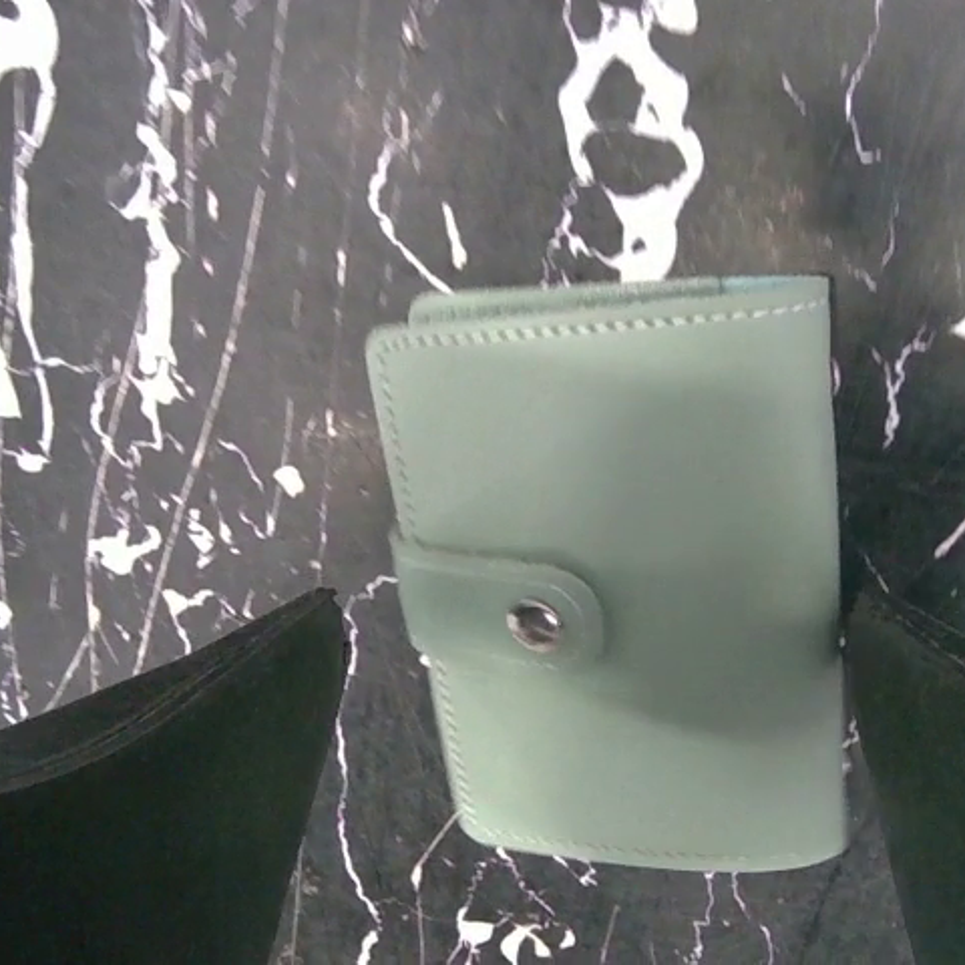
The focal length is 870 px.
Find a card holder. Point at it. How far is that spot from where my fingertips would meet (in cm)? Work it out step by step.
Where the fingertips would meet: at (556, 595), depth: about 14.9 cm
Card holder: at (604, 413), depth: about 14.2 cm
Ahead = object depth - fingertip depth = 14.2 - 14.9 = -0.7 cm
Right of the fingertips: about 0.8 cm
Down from the fingertips: about -3.0 cm
Distance = sqrt(ahead^2 + right^2 + down^2) = sqrt((-0.7)^2 + 0.8^2 + (-3.0)^2) = 3.2 cm
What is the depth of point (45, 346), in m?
0.19
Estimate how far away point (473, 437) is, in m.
0.15
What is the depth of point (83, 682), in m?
0.22
